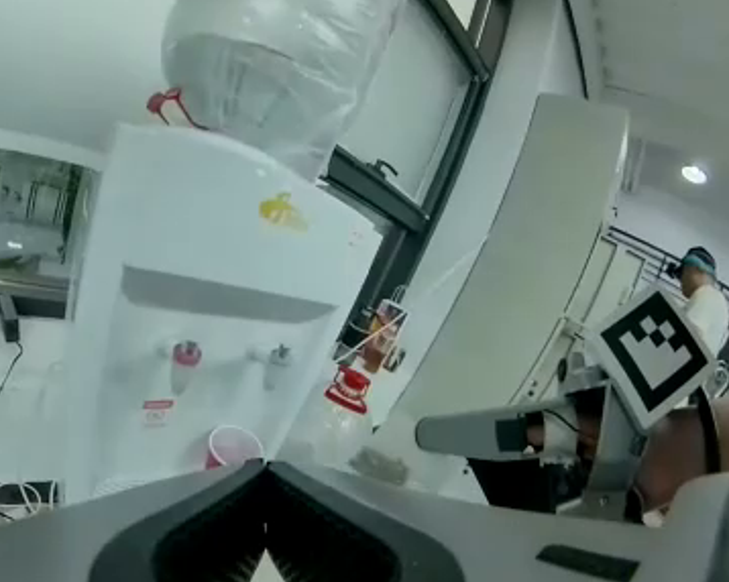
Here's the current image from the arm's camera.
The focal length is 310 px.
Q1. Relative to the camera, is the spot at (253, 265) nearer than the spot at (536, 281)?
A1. Yep

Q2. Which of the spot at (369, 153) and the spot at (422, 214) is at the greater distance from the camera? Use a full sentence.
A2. Seen from the camera, of the spot at (369, 153) and the spot at (422, 214) the further one is the spot at (422, 214).

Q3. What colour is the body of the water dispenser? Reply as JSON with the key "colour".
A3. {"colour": "white"}

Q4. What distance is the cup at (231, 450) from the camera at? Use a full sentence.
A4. The cup at (231, 450) lies at roughly 0.329 m from the camera.

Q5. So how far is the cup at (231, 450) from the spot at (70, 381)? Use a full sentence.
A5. As the crow flies, the cup at (231, 450) to the spot at (70, 381) is 0.228 m.

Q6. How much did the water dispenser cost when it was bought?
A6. Can't tell from the photo.

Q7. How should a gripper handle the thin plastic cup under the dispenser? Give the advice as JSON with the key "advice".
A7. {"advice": "Grip it gently by the sides and keep it upright, so it isn't crushed and nothing spills."}

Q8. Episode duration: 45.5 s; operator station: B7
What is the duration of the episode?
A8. 45.5 s

